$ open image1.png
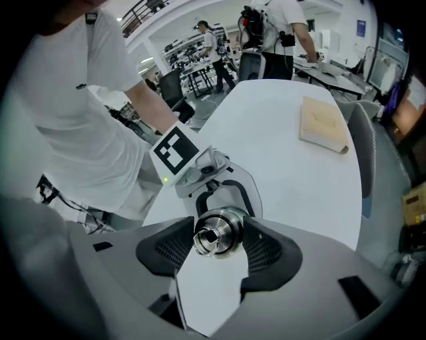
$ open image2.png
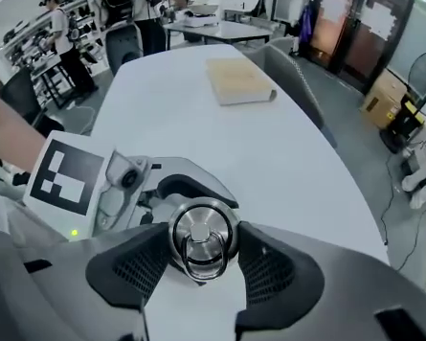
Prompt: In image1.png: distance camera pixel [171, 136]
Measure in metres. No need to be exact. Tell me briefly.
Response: I'd say 0.13 m.

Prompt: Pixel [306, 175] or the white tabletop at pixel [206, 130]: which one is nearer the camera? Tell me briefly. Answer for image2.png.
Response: Should be pixel [306, 175].

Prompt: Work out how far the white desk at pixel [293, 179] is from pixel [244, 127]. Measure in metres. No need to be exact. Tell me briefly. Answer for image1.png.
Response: I'd say 0.23 m.

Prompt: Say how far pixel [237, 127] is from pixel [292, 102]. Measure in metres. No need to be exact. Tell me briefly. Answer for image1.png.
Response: Straight line: 0.29 m.

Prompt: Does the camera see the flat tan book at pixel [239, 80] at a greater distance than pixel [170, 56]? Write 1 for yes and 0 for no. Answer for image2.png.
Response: 0

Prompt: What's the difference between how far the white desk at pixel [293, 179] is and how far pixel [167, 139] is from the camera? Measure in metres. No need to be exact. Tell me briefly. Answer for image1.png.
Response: That's about 0.08 m.

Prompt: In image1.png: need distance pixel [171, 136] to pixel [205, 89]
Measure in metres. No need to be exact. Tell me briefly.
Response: Approximately 3.98 m.

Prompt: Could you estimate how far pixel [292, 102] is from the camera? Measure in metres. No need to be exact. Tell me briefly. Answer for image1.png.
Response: Around 0.33 m.

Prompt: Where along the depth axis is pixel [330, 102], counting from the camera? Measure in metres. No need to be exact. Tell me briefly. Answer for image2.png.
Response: Roughly 1.73 m from the viewpoint.

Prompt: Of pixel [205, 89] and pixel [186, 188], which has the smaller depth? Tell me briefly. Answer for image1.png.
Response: I'd say pixel [186, 188].

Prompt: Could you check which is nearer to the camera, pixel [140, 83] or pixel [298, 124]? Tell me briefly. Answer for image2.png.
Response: Pixel [298, 124] is the nearer one.

